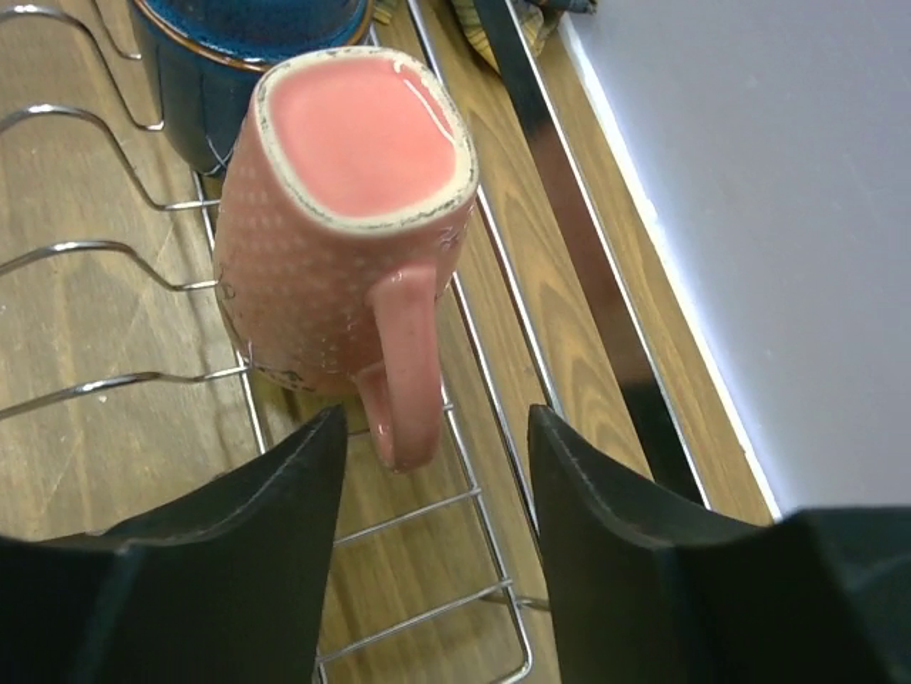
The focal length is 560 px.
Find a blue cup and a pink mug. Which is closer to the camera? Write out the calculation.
Blue cup: pixel (207, 50), depth: about 14.0 cm
Pink mug: pixel (349, 191), depth: about 10.7 cm
Compare the depths: 10.7 < 14.0
Closer to the camera: pink mug
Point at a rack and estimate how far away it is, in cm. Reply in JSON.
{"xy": [501, 592], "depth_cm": 20.5}
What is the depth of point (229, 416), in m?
0.199
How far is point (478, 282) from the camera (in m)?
0.241
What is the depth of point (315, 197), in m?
0.104
